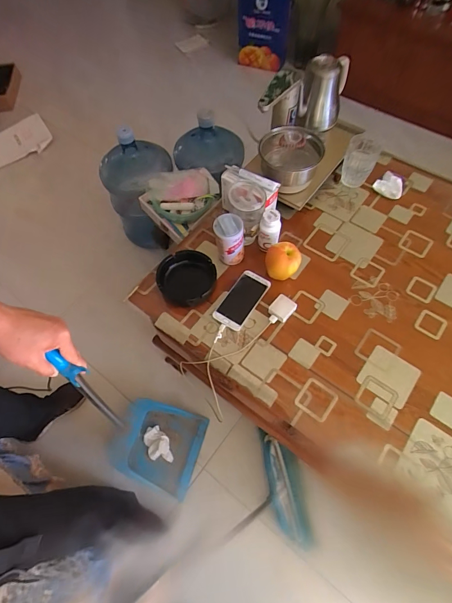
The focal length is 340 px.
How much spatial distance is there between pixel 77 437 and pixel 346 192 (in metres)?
1.114

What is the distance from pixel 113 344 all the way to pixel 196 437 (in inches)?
18.23

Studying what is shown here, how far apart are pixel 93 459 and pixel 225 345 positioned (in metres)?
0.695

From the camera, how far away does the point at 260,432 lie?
3.512 feet

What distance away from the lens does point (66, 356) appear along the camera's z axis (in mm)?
442

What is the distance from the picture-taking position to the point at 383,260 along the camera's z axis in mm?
821

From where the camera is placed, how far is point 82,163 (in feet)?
5.497

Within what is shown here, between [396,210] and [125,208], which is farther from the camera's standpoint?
[125,208]

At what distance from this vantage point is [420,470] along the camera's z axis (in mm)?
619

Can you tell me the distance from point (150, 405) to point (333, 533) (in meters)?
0.614

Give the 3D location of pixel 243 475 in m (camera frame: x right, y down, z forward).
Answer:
(0.052, 0.527, 1.038)

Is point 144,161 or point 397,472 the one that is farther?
point 144,161

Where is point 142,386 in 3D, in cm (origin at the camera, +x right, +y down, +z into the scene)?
(-29.4, 29.8, 120.6)

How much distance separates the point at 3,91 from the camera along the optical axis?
5.879 feet

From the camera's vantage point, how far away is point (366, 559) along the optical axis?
34.69 inches

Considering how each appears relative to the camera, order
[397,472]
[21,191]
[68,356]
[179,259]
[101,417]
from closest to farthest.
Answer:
[68,356] < [397,472] < [179,259] < [101,417] < [21,191]

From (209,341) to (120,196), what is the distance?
734 mm

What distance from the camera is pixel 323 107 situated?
35.23 inches

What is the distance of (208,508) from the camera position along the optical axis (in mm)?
1013

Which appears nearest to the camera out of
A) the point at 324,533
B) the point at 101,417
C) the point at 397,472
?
the point at 397,472

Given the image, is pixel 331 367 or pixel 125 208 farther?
pixel 125 208

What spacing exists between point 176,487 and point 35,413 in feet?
1.522

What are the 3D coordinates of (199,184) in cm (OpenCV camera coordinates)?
(-8.1, -36.2, 106.2)
